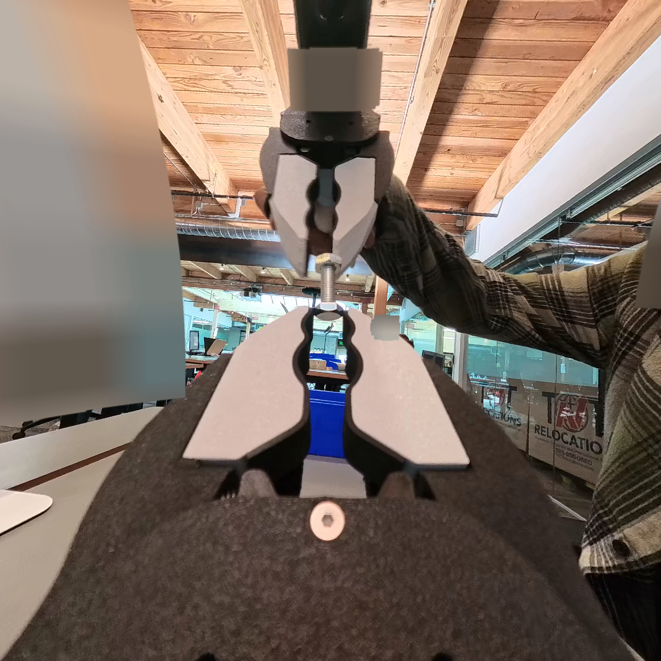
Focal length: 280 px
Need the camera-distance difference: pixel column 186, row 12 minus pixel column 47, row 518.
5.9 ft.
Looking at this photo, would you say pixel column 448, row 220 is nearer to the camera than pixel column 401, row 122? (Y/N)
N.
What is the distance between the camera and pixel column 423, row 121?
7.8 ft.
